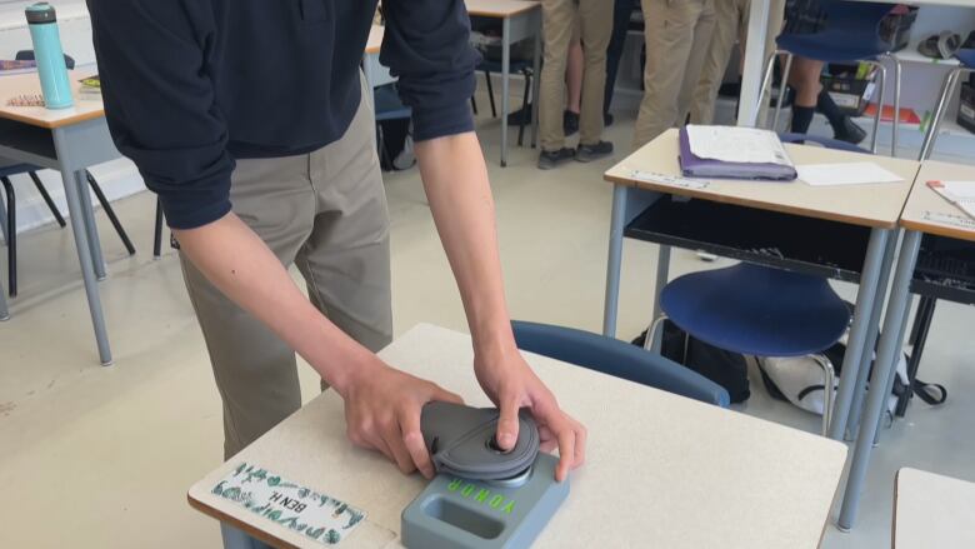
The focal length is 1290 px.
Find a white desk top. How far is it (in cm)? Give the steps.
Position in the image: (783, 194)
Endpoints: (610, 169), (905, 199)
Size in the image = √((905 - 610)² + (199 - 169)²) = 297 px
True size ≈ 58.9 cm
Distance from the camera = focal length · true size / size in the image = 1290 · 58.9 / 297 = 255.8 cm
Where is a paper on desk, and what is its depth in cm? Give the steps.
Position in the image: (845, 174)
Endpoints: (795, 169), (903, 178)
Size in the image = √((903 - 795)² + (178 - 169)²) = 108 px
True size ≈ 22.5 cm
Distance from the camera = focal length · true size / size in the image = 1290 · 22.5 / 108 = 268.8 cm
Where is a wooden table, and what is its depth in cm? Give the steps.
Position in the image: (778, 200)
Endpoints: (605, 178), (890, 260)
Size in the image = √((890 - 605)² + (260 - 178)²) = 297 px
True size ≈ 58.8 cm
Distance from the camera = focal length · true size / size in the image = 1290 · 58.8 / 297 = 255.4 cm
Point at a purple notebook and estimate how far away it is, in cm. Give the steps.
Position in the image: (729, 168)
Endpoints: (679, 158), (795, 178)
Size in the image = √((795 - 679)² + (178 - 158)²) = 118 px
True size ≈ 24.0 cm
Distance from the camera = focal length · true size / size in the image = 1290 · 24.0 / 118 = 262.4 cm
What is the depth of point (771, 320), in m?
2.656
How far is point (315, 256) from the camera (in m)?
2.102
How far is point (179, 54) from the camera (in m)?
1.661
